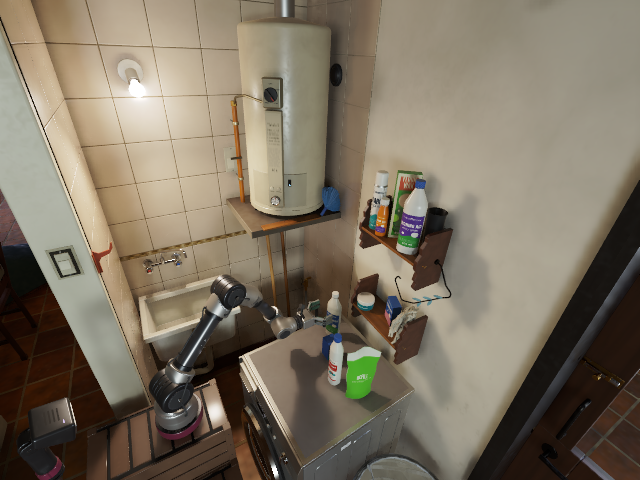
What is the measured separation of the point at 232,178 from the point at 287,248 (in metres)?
0.669

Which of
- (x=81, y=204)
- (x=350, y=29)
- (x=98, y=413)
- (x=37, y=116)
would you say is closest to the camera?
(x=37, y=116)

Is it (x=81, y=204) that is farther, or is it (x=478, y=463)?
(x=478, y=463)

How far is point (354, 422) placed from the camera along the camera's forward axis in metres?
1.340

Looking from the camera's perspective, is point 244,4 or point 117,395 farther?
point 244,4

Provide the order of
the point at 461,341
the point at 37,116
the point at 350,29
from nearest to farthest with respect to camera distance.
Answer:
the point at 37,116 < the point at 461,341 < the point at 350,29

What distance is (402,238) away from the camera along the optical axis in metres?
1.184

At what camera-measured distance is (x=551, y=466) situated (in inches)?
43.22

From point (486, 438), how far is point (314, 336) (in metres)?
0.873

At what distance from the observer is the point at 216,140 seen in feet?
5.619

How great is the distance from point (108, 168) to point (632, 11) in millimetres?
1866

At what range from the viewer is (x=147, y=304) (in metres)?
1.914

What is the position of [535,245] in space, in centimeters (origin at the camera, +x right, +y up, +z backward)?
(61.7, -1.6, -91.4)

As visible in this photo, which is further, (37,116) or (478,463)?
(478,463)

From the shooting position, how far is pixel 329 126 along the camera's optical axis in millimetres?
1700

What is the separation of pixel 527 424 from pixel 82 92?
2136 millimetres

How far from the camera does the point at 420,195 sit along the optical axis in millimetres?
1098

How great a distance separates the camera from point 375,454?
5.223ft

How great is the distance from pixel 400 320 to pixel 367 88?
1002 mm

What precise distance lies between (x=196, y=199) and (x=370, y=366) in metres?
1.274

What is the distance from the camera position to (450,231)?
1.147 metres

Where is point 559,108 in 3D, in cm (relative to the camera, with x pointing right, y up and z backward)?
(59.2, 32.5, -78.9)

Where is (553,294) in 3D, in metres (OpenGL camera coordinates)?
(0.659, -0.154, -0.902)
